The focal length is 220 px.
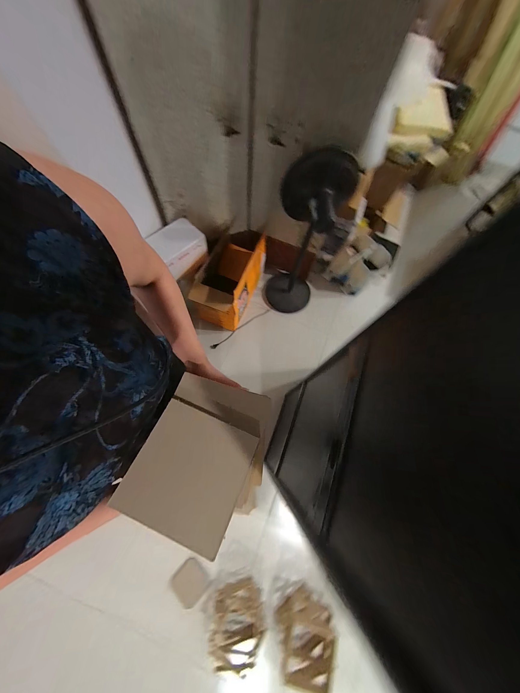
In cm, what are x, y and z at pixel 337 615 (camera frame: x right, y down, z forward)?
(34.9, 121.4, 101.6)

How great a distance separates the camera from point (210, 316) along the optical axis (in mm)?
1411

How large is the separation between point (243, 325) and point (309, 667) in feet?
5.474

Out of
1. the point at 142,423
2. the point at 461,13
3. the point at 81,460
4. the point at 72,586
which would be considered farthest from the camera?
the point at 461,13

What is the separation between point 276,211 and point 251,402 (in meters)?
1.300

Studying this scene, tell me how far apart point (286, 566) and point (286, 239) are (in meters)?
1.865

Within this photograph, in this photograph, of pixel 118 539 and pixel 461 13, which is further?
pixel 461 13

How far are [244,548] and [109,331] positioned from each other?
1.393m

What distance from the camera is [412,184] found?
6.978 feet

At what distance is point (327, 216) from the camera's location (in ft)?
3.630

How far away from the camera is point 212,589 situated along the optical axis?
1.099 meters

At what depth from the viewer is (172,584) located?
1.093 m

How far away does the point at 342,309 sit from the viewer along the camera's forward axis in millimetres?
1649

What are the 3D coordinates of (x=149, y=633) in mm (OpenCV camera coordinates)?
(-509, 1326, 1038)

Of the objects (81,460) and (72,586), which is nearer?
(81,460)

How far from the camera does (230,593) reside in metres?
1.058

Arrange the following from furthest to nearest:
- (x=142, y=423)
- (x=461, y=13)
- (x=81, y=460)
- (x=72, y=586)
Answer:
1. (x=461, y=13)
2. (x=72, y=586)
3. (x=142, y=423)
4. (x=81, y=460)

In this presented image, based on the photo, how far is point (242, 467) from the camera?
393 millimetres

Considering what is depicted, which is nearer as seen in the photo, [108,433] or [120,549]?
[108,433]

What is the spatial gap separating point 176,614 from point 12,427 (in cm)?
150.2

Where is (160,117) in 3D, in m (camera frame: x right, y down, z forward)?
(-0.380, -0.879, 0.861)

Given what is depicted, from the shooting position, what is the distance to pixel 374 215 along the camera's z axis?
5.857 ft

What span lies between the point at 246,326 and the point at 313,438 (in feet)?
2.984
